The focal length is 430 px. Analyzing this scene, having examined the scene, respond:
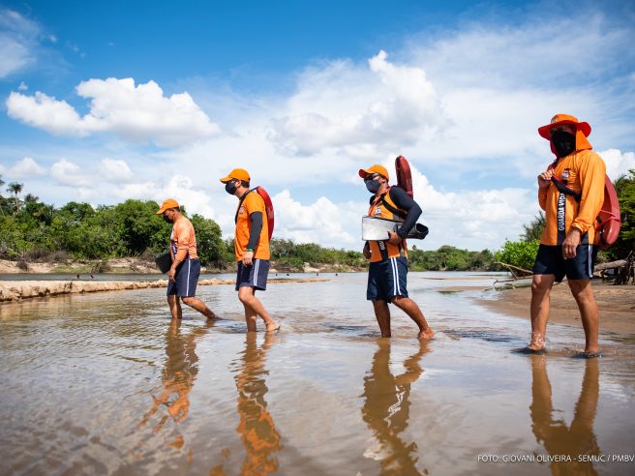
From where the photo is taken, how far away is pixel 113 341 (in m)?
4.39

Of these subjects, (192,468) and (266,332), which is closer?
(192,468)

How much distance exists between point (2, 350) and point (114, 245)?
65.9m

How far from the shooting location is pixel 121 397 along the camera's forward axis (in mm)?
2453

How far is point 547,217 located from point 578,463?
285 centimetres

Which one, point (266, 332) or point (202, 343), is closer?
point (202, 343)

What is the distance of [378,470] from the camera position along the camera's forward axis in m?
1.62

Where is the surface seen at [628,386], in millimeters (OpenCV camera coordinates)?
(1905, 913, 2748)

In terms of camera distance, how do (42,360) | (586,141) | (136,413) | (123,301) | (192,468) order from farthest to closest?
1. (123,301)
2. (586,141)
3. (42,360)
4. (136,413)
5. (192,468)

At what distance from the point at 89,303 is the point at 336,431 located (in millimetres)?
8651

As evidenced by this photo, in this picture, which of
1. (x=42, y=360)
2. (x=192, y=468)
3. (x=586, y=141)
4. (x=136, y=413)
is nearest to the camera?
(x=192, y=468)

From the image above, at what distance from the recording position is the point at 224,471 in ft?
5.24

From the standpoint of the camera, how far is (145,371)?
10.1 feet

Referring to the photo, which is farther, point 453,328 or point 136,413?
point 453,328

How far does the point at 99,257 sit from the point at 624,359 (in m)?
63.0

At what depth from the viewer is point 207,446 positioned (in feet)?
5.93

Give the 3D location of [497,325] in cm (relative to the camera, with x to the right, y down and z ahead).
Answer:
(265, 130, 655)

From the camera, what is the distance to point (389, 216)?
488 centimetres

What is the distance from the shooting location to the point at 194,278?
21.8ft

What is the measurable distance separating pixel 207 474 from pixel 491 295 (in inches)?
643

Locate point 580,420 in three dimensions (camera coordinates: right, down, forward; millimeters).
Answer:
(1262, 880, 2146)

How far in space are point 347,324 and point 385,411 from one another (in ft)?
13.8

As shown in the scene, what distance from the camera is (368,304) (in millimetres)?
10572
